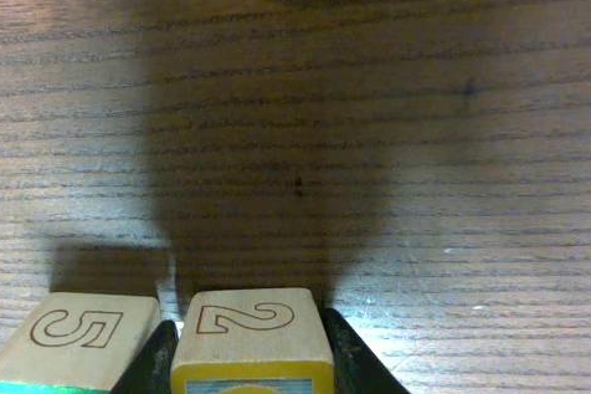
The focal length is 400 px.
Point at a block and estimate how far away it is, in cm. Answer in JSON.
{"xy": [251, 371], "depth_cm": 7.3}
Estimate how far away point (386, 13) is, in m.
0.077
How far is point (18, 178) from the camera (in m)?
0.096
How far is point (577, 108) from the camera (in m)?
0.080
